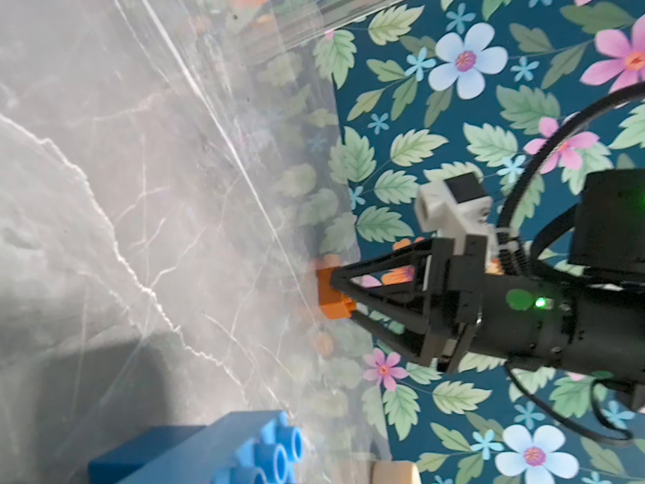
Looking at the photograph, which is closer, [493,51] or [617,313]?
[617,313]

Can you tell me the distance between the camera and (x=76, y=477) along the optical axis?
90mm

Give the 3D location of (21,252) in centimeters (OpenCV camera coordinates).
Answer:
(-6.9, 0.2, 8.8)

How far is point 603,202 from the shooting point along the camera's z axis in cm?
31.9

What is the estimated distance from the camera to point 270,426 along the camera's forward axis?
11.6 centimetres

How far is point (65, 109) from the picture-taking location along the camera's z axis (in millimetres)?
111

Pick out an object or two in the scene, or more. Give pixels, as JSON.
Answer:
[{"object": "dark blue brick", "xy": [134, 458]}]

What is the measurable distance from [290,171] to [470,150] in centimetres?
40.1

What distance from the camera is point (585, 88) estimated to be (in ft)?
2.139

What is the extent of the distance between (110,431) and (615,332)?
1.001ft

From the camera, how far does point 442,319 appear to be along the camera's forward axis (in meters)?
0.318

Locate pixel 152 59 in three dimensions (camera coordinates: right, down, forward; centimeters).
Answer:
(-6.6, -6.6, 16.4)

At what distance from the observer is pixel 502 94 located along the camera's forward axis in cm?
66.9

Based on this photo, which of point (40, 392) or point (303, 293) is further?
point (303, 293)

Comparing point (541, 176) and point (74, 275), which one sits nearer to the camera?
point (74, 275)

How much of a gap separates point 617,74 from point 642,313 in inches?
16.94

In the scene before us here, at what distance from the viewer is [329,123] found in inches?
21.65

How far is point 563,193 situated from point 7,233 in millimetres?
680
